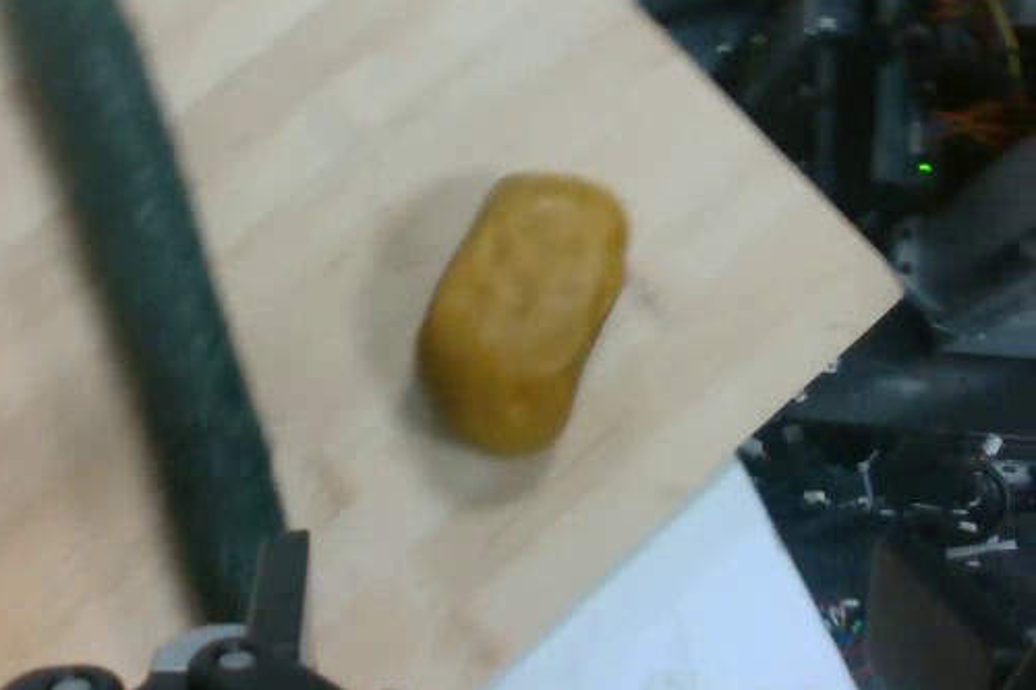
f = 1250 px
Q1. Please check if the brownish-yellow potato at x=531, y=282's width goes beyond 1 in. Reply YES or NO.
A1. YES

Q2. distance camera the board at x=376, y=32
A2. Maybe 17.7 in.

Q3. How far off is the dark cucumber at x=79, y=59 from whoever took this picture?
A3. Roughly 16.3 in.

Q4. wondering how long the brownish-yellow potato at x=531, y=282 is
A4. 3.6 in.

